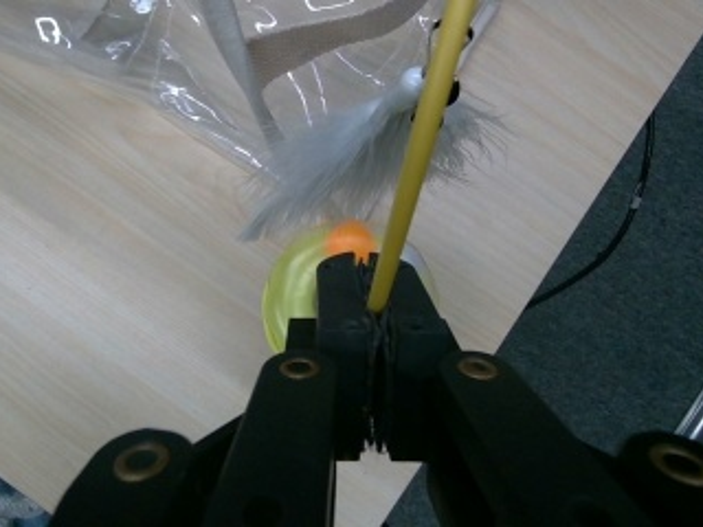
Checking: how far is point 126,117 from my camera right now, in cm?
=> 32.6 cm
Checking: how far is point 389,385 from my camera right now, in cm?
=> 8.4 cm
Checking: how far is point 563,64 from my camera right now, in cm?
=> 34.7 cm
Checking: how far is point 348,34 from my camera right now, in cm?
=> 17.5 cm
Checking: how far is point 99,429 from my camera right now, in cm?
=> 31.1 cm
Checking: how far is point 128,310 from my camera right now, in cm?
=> 31.7 cm
